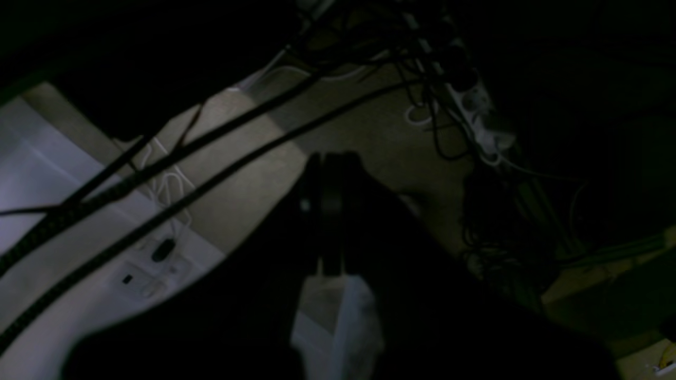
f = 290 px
how far away is the power strip located at column 482, row 124 from the camera in this shot
roughly 57.0 cm
How far away from the viewer does pixel column 374, row 106 sit?
roughly 71.9 cm
Which is farther from the spot the photo was taken from, pixel column 339, row 143 or pixel column 503, row 130?
pixel column 339, row 143
Distance of pixel column 374, row 106 relative to the power strip located at column 482, row 124?
roughly 25.7 cm
depth from camera for pixel column 410, row 143
roughly 75.8 cm
